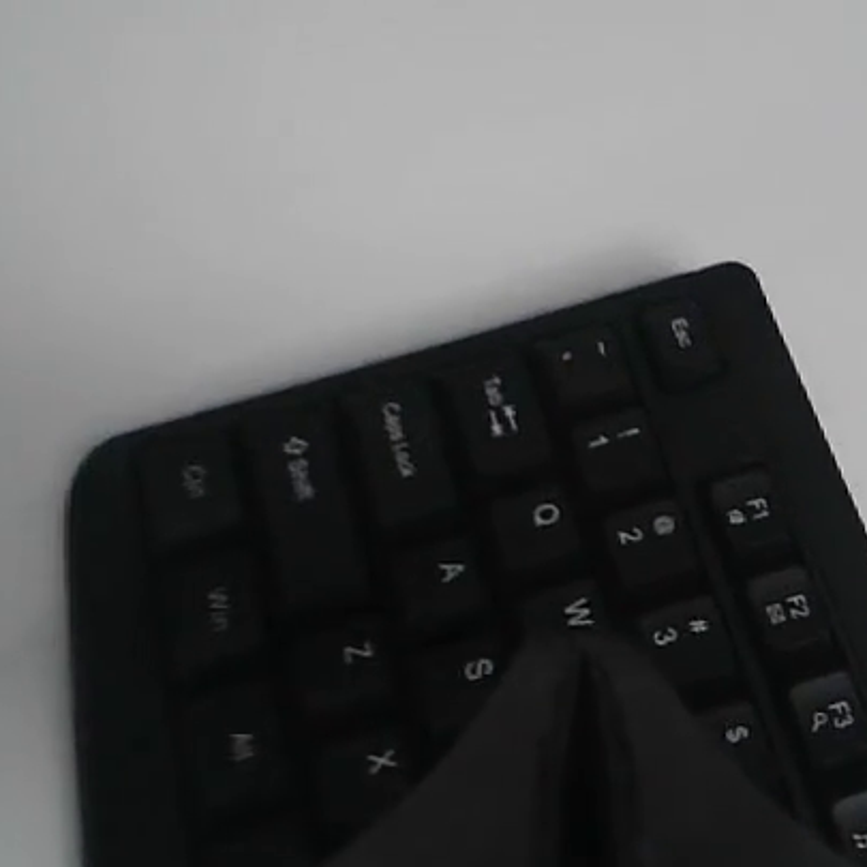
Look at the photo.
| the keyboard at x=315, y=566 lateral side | left |
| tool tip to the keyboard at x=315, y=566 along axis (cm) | 7.0 |
